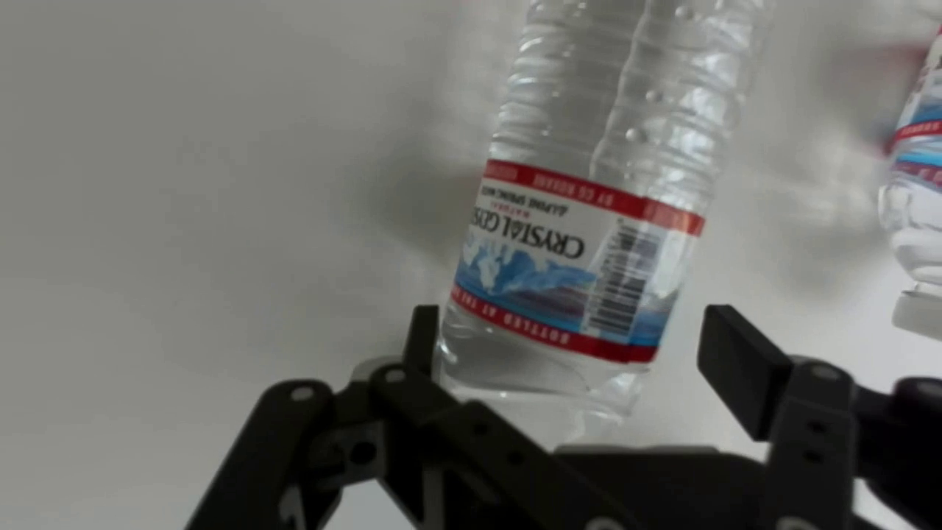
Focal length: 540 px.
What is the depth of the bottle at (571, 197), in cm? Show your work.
True span ≈ 5.7 cm
Opposite edges: (484, 171), (699, 236)
Apparent span = √((699 - 484)² + (236 - 171)²) = 225 px
Distance = focal length · true span / apparent span = 540 · 5.7 / 225 = 13.7 cm
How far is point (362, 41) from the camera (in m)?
0.172
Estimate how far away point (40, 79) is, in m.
0.163
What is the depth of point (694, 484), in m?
0.089
